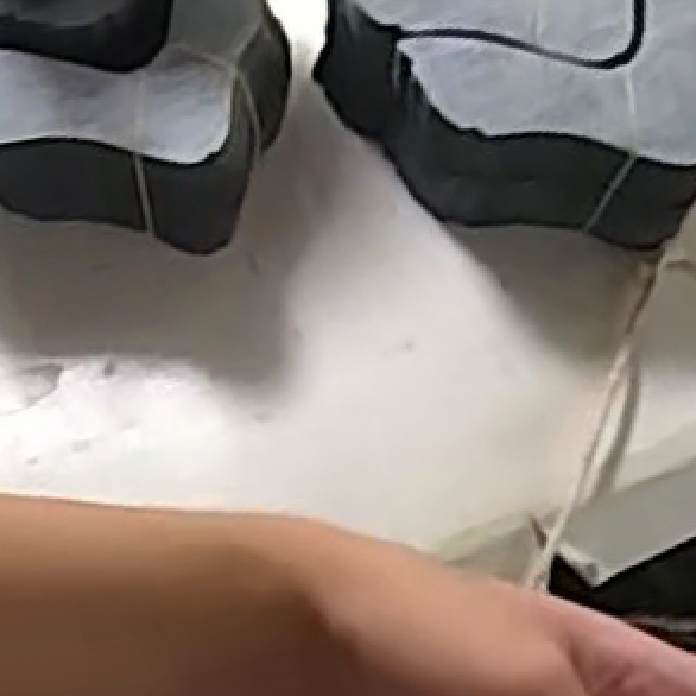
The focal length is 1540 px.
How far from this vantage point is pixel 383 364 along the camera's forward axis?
70.8 cm

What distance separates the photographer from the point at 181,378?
0.701 meters

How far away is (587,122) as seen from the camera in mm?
677

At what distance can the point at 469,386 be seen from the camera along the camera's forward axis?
70.4cm

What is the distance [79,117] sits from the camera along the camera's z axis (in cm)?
66.8

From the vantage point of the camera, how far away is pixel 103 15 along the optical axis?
2.304ft

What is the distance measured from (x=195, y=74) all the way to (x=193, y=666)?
343 millimetres

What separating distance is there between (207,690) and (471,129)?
0.340 meters

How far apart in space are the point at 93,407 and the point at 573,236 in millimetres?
243

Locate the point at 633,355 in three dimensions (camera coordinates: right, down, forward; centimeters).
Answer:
(12.7, 0.2, 71.1)

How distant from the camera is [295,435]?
27.15 inches

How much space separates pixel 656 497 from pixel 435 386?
105mm

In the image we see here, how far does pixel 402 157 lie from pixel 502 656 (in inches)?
15.04

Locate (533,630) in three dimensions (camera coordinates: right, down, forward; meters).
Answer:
(0.046, 0.071, 0.405)

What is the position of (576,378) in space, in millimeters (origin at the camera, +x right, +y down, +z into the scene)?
(101, 13, 707)

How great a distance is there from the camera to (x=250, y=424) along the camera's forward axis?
2.271ft

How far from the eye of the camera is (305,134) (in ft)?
2.568
